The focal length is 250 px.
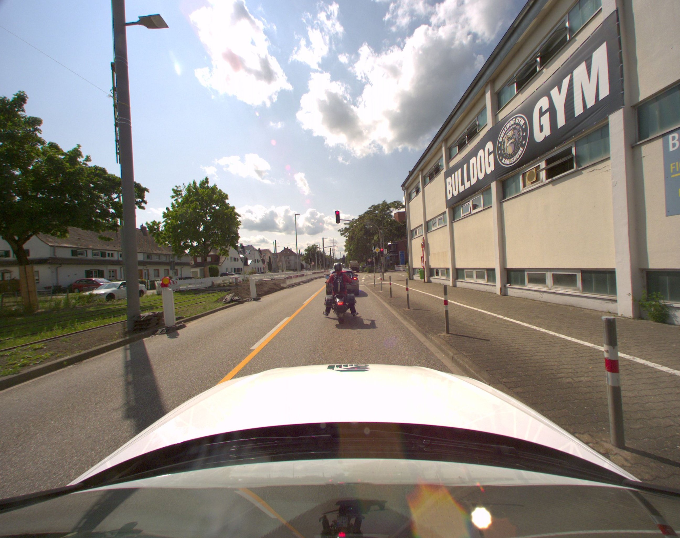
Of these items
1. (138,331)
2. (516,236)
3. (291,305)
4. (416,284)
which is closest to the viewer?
(138,331)

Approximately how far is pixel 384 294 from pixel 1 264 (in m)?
43.2

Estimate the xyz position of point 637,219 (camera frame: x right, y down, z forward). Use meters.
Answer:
(5.87, -0.94, 5.09)

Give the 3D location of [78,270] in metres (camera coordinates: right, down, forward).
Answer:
(-33.20, 0.38, 31.67)

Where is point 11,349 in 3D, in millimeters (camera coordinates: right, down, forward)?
(-7416, 1793, 5667)

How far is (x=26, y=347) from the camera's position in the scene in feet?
19.6

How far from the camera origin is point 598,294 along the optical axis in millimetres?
6057

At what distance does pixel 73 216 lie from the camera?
12.7 m

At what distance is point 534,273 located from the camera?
26.2ft

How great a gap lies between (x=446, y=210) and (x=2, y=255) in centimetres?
4753

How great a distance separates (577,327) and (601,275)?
2194 mm

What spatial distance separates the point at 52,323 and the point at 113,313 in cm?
244

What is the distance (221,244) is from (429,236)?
2328 centimetres

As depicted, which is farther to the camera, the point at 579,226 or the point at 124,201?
the point at 124,201

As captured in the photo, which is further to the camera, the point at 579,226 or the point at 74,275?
the point at 74,275

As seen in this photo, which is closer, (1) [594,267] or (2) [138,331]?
(1) [594,267]

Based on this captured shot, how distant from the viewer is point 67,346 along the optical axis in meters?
5.89

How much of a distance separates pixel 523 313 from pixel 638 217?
9.27 feet

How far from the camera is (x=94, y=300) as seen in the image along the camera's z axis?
54.2ft

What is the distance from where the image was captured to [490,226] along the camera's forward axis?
10.2 meters

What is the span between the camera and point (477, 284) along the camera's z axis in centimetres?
1146

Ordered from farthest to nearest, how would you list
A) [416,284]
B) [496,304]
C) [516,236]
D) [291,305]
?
[416,284] → [291,305] → [516,236] → [496,304]

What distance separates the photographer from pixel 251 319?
7.88 metres
